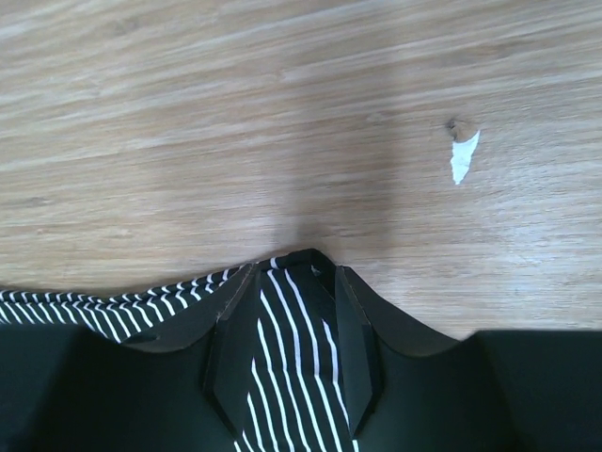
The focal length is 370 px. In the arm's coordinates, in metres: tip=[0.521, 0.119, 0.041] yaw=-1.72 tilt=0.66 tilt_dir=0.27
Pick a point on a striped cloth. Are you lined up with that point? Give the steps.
Striped cloth: pixel (297, 413)
Where the gripper would land if it went straight down: (308, 255)
Gap right in the picture ≈ -0.004 m
Gap up in the picture ≈ -0.089 m
Picture right, in the arm's axes = (cos(yaw), sin(yaw)) = (cos(-1.72), sin(-1.72)) = (-0.149, -0.989)
Picture up, in the arm's axes = (-sin(yaw), cos(yaw)) = (0.989, -0.149)
Move = gap right × picture right + gap up × picture up = -0.004 × (-0.149, -0.989) + (-0.089) × (0.989, -0.149) = (-0.087, 0.017) m
New position = tip + move = (0.521, 0.119) + (-0.087, 0.017) = (0.434, 0.136) m
Distance to move = √((-0.087)² + 0.017²) = 0.089 m
Lined up (within 0.02 m)? 0.089 ≥ 0.02, so no
